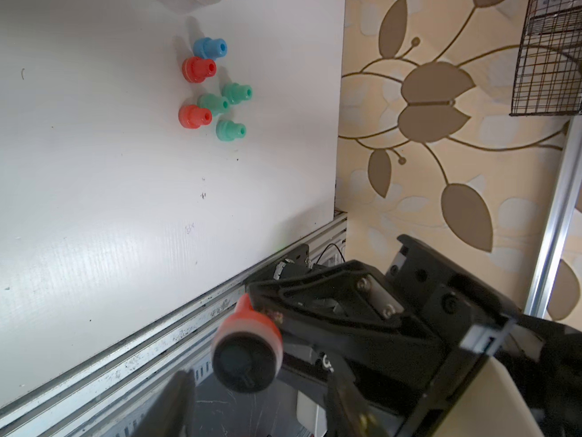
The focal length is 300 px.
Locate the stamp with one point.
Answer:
(247, 358)

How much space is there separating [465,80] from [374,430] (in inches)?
27.77

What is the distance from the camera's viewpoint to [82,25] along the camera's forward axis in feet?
0.81

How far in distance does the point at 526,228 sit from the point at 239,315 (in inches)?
27.18

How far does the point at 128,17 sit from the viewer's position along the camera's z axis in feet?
0.91

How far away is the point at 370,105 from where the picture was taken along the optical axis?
0.73 metres

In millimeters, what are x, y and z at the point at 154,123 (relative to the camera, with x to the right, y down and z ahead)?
(-153, -99, 317)

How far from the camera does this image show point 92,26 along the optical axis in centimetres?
25.2

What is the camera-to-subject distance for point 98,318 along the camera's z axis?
0.30 m

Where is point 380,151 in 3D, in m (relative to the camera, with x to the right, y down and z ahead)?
(0.210, -0.152, 0.744)

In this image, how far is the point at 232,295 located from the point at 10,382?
28.3cm

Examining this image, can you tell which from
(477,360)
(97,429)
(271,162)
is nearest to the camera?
(477,360)

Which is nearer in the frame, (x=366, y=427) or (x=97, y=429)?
(x=366, y=427)

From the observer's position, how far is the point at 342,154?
31.39 inches

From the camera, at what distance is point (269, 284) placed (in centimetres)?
15.1

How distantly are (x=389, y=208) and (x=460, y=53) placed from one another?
326mm

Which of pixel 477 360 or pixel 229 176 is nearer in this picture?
pixel 477 360

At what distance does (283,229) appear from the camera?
0.57 metres
